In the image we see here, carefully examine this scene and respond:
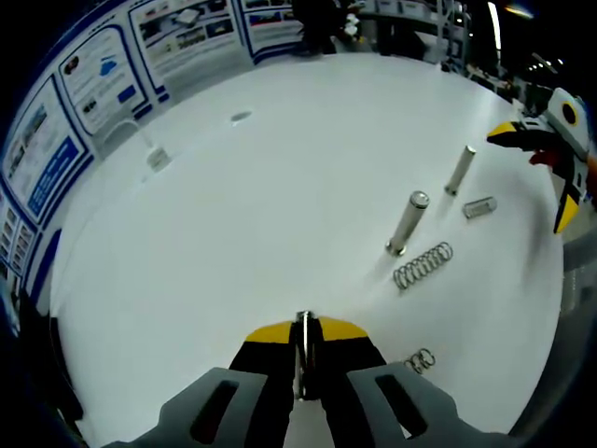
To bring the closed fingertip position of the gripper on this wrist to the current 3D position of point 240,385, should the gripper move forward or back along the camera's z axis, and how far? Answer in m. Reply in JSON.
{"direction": "back", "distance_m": 0.066}

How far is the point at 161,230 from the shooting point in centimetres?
18.6

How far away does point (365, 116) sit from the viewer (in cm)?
26.5

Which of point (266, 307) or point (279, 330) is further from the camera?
point (266, 307)

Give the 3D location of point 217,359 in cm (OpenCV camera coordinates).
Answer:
(-6.0, 9.4, 11.0)

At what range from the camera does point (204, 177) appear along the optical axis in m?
0.224

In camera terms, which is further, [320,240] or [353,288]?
[320,240]

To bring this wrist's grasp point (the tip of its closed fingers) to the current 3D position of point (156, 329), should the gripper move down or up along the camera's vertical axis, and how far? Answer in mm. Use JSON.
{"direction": "down", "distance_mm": 31}

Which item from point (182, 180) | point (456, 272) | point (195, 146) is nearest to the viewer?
point (456, 272)

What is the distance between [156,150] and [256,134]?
0.561ft

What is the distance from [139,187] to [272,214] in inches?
10.69

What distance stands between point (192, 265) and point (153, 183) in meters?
0.196

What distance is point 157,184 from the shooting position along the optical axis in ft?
0.792

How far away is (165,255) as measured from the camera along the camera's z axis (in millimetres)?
166

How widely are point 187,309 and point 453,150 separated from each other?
14.33 inches

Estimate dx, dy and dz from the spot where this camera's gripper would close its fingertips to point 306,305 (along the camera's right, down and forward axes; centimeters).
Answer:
(0.0, -0.6, 1.3)

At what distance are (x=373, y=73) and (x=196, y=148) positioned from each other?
0.577 meters

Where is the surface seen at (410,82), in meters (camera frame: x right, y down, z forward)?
(0.327, -0.436, 0.404)

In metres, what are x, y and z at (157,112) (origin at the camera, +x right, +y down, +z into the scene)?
(-1.321, -1.062, 1.216)

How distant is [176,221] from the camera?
189 millimetres

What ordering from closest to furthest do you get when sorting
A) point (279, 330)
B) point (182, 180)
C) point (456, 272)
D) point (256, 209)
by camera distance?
point (279, 330) → point (456, 272) → point (256, 209) → point (182, 180)

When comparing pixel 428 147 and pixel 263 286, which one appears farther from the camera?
pixel 428 147

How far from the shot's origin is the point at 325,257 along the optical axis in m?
0.146

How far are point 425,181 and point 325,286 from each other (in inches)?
6.00

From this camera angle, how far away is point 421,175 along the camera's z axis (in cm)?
18.1

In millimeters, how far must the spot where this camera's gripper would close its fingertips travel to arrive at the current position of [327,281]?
33

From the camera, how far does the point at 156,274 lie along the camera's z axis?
15.4 cm
